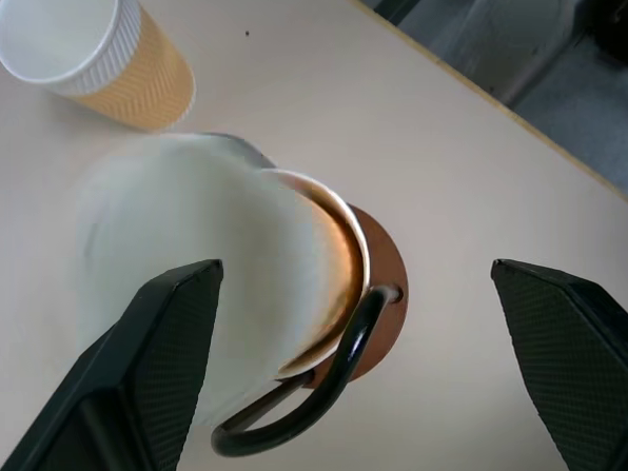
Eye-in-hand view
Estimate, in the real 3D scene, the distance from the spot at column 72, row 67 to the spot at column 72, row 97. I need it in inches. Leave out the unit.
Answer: 0.7
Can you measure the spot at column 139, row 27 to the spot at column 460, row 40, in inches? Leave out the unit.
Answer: 13.2
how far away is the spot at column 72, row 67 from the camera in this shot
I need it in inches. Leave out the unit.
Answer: 7.6
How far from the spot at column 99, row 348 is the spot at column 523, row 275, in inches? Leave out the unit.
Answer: 3.3
